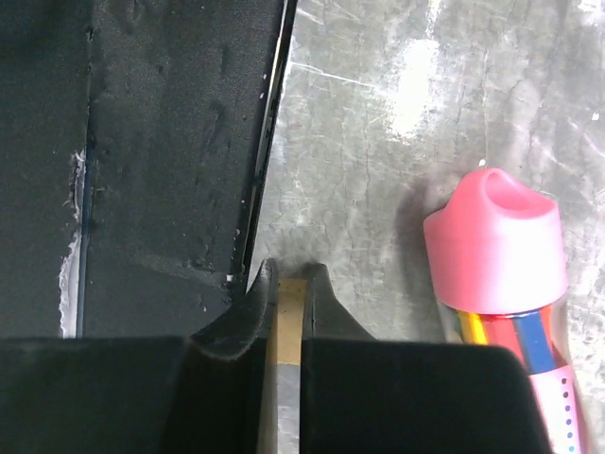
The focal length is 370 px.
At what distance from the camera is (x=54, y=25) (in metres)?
0.129

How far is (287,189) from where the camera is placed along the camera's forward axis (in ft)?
0.482

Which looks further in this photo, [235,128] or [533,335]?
[235,128]

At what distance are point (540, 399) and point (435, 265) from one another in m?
0.055

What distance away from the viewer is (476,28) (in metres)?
0.132

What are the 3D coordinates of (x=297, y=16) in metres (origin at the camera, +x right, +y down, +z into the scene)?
(-0.004, -0.074, 0.131)

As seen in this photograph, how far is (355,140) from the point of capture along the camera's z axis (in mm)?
142

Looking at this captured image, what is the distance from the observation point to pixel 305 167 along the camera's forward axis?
0.145 meters

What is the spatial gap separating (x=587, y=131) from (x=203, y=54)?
0.147 metres

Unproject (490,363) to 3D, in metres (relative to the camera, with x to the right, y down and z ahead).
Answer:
(0.016, 0.012, 0.032)

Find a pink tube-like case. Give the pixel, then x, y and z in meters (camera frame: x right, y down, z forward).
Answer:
[501, 255], at (0.057, 0.009, 0.110)

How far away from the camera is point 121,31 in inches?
5.13

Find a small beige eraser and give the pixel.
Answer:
(290, 307)

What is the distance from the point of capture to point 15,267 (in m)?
0.150

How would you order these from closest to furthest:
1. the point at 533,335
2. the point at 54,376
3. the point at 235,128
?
the point at 54,376 → the point at 533,335 → the point at 235,128

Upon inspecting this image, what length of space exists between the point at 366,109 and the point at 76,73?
106 millimetres

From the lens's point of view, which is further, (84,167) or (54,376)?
(84,167)

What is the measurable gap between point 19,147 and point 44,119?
0.049 feet

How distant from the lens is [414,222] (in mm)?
150
